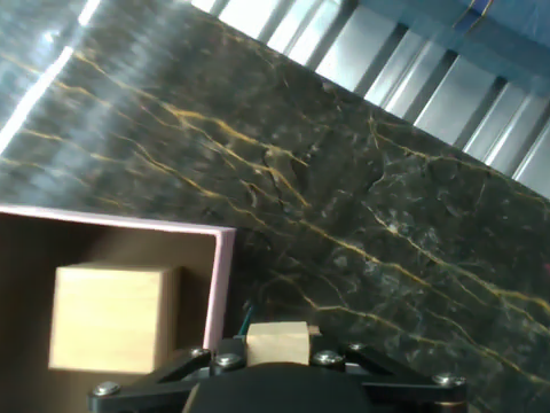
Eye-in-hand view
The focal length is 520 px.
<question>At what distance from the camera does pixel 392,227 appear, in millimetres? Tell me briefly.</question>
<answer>The range from the camera to pixel 392,227 is 362 mm.</answer>
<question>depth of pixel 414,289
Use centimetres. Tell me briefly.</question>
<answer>The depth of pixel 414,289 is 36.0 cm.</answer>
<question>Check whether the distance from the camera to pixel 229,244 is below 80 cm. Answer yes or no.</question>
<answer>Yes</answer>
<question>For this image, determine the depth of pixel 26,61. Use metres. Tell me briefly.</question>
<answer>The estimated depth of pixel 26,61 from the camera is 0.377 m.</answer>
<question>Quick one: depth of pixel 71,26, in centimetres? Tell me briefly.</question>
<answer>From the viewpoint of this photo, pixel 71,26 is 37.7 cm away.</answer>
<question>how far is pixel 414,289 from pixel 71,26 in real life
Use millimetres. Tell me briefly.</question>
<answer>From pixel 71,26 to pixel 414,289 it is 308 mm.</answer>
